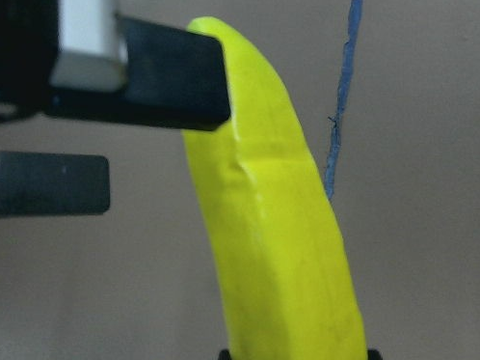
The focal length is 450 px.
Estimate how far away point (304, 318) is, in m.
0.11
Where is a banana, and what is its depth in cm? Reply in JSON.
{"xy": [290, 307], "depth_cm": 11.4}
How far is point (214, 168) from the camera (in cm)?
12.6
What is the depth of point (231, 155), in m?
0.12
